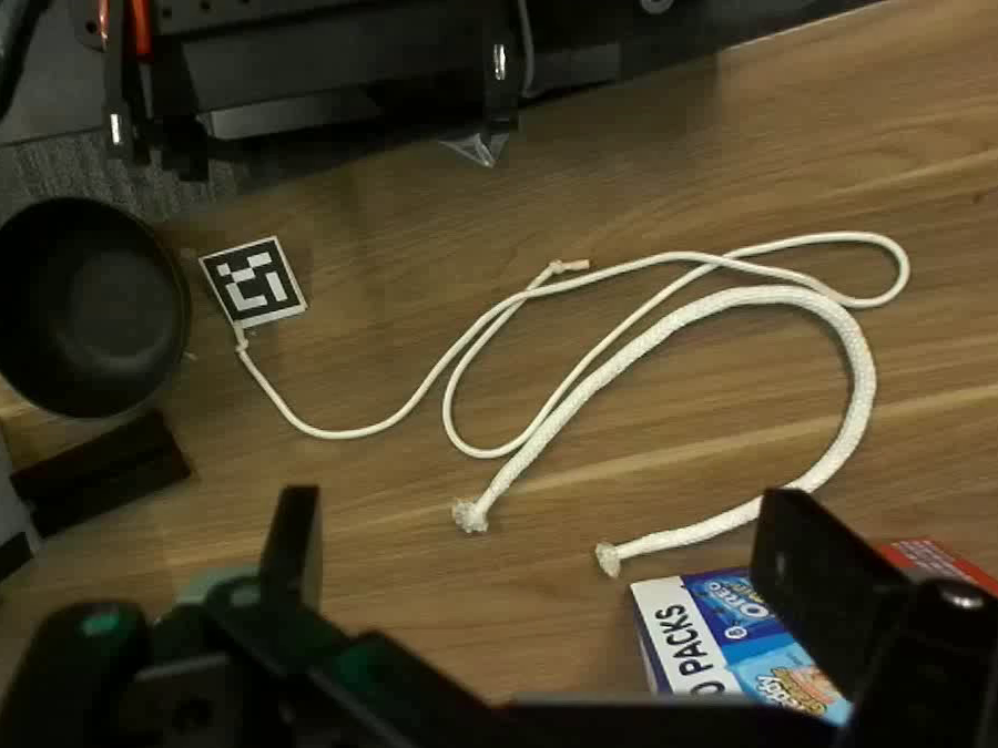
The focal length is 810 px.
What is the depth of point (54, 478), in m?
0.720
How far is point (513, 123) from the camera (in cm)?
57.2
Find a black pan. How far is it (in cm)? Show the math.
Location: (81, 291)
Edge pixels: (82, 200), (82, 417)
Span in the image = 417 − 200 = 217 px
True span ≈ 17.2 cm
Depth = focal length × true span ÷ span in the image = 810 × 17.2 ÷ 217 = 64.2 cm
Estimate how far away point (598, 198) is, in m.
0.616
